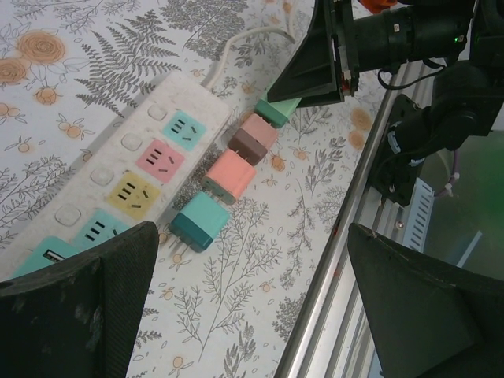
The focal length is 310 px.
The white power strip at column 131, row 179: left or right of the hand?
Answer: left
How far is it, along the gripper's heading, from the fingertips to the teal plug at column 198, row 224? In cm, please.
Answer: 7.8 centimetres
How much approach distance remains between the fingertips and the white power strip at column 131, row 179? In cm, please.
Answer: 10.0 centimetres
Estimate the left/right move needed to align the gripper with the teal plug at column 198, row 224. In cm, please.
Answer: 4.9 centimetres to the left
